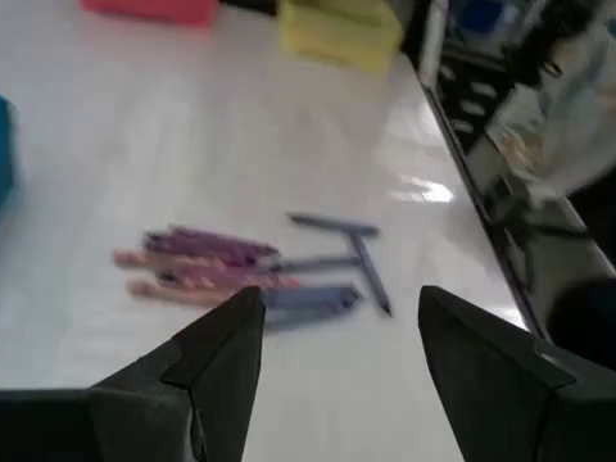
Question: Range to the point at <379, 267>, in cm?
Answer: 37.8

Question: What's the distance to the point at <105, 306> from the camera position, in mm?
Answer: 281

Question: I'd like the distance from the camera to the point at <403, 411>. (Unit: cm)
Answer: 28.4

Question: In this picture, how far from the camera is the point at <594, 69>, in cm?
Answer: 204.9

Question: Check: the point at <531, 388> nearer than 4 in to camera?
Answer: yes

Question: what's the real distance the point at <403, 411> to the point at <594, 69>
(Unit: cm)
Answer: 239.8

